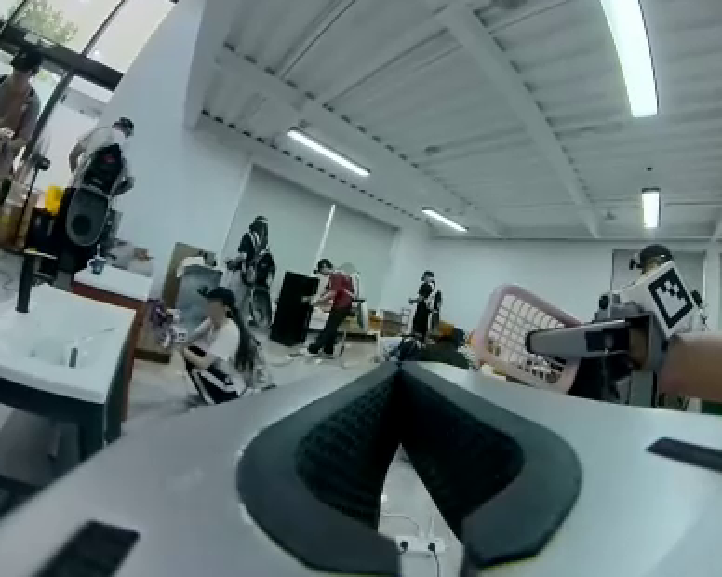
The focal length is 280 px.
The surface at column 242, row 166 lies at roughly 4142 mm from the camera.
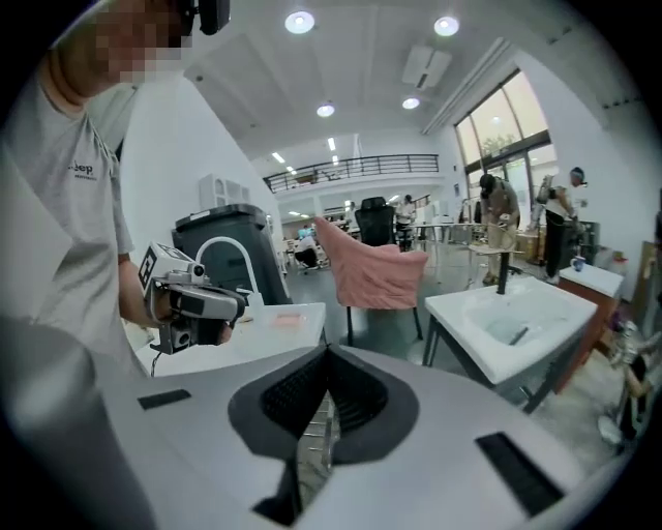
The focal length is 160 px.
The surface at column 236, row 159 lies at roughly 2503 mm from the camera.
